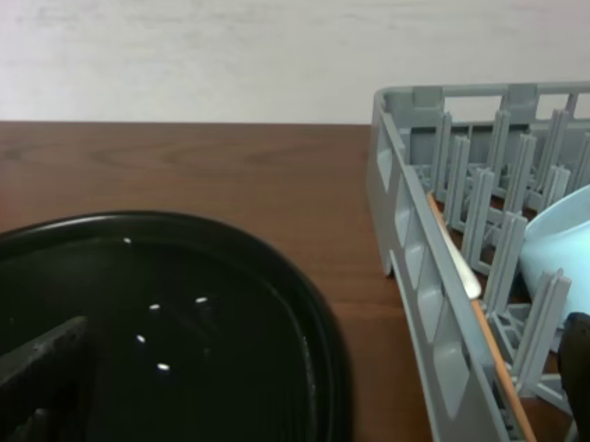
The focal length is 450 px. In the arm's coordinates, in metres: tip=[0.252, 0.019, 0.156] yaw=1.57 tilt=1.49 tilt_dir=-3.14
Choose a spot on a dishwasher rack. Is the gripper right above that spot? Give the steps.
Dishwasher rack: pixel (406, 241)
Spot straight below the gripper: below the image
Offset right in the image ≈ 0.045 m
Offset up in the image ≈ 0.174 m
Image right, in the arm's axes = (cos(yaw), sin(yaw)) = (cos(1.57), sin(1.57)) = (0.001, 1.000)
Image up, in the arm's axes = (-sin(yaw), cos(yaw)) = (-1.000, 0.001)
Move = offset right × image right + offset up × image up = 0.045 × (0.001, 1.000) + 0.174 × (-1.000, 0.001) = (-0.174, 0.045) m
New position = tip + move = (0.252, 0.019) + (-0.174, 0.045) = (0.078, 0.064) m
Distance to move = √((-0.174)² + 0.045²) = 0.180 m
Lined up (within 0.02 m)? 0.180 ≥ 0.02, so no
